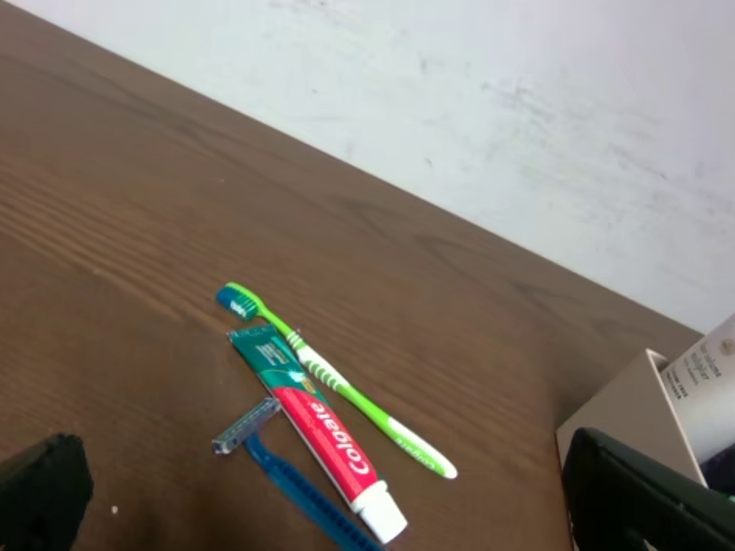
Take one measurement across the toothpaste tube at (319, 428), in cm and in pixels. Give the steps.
Actual size ≈ 2.1 cm
Endpoints: (305, 440), (336, 417)
Size in pixels = sqrt((336 - 305)^2 + (440 - 417)^2) = 39 px
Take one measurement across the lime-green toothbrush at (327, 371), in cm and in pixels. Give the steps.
Actual size ≈ 18.7 cm
Endpoints: (223, 288), (457, 474)
Size in pixels = sqrt((457 - 223)^2 + (474 - 288)^2) = 299 px
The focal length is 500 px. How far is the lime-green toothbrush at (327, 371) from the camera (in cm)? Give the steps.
Distance from the camera = focal length * actual size / size in pixels = 500 * 18.7 / 299 = 31.3 cm
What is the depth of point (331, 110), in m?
0.570
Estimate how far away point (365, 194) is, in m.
0.552
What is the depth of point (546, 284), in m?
0.549
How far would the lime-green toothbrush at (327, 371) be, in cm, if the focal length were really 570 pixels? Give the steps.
Distance from the camera = focal length * actual size / size in pixels = 570 * 18.7 / 299 = 35.6 cm
